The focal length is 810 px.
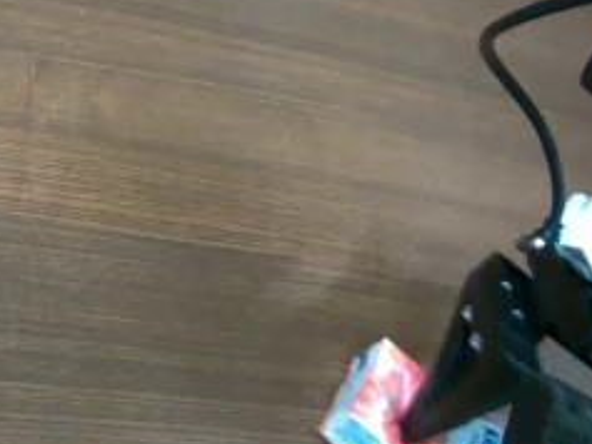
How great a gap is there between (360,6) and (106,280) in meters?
0.299

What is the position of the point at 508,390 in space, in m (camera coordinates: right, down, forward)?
(0.075, 0.061, 0.333)

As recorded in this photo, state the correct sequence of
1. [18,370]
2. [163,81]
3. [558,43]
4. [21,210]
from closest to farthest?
[18,370] < [21,210] < [163,81] < [558,43]

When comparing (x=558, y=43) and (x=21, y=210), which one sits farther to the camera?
(x=558, y=43)

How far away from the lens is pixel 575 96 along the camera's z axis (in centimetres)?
63.2

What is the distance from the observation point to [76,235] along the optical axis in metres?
0.381

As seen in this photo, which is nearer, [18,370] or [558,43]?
[18,370]

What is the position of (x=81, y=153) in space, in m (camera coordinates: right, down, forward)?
(-0.110, -0.035, 0.406)

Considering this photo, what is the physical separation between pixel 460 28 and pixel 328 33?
118mm

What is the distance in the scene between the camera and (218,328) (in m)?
0.394

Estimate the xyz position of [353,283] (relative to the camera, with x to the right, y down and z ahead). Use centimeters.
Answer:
(2.7, 3.1, 44.8)

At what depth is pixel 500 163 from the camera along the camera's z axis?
0.553m

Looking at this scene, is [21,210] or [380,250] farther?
[380,250]

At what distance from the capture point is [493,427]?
40.2 cm

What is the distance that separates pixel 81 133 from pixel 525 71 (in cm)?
34.6

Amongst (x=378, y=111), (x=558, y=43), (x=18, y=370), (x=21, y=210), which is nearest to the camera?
(x=18, y=370)

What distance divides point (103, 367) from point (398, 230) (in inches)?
7.76

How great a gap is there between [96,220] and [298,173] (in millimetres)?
128

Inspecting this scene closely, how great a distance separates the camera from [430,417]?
0.372 meters

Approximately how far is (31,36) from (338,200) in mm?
195

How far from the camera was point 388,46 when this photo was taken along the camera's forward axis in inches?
22.29

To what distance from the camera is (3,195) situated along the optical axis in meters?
0.372

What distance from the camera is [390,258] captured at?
1.537 feet
